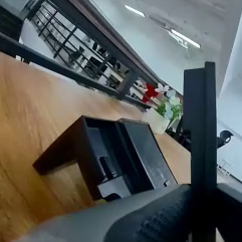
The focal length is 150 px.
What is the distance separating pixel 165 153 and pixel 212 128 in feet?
1.373

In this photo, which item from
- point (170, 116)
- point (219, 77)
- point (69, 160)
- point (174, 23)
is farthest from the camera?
point (174, 23)

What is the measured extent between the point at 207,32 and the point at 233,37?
2798mm

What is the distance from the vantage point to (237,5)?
3.161 ft

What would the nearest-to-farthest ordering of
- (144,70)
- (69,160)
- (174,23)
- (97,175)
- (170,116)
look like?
(97,175)
(69,160)
(170,116)
(144,70)
(174,23)

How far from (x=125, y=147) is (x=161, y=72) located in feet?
18.343

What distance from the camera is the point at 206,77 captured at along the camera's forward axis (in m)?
0.089

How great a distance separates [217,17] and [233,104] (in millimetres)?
2988

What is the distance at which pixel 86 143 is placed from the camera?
131 millimetres

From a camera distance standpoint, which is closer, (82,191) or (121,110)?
(82,191)

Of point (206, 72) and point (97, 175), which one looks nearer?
point (206, 72)

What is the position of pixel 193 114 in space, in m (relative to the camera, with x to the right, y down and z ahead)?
(0.047, -0.004, 0.093)

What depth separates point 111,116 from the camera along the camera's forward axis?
48.6cm

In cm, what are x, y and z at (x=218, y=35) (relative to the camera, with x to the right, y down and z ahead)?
(250.0, -246.5, 323.3)

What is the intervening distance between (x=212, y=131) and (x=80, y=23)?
1.869 feet

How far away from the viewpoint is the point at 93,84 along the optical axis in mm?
750

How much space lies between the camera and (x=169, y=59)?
5.181 meters

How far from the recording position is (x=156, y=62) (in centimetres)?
539.7

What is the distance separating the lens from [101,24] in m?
0.540

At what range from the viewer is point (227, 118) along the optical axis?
13.873 ft

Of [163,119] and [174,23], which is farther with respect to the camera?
[174,23]

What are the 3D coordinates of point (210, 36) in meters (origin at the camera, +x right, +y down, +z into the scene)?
(2.457, -2.611, 3.595)

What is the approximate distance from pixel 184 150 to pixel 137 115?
27.1 centimetres
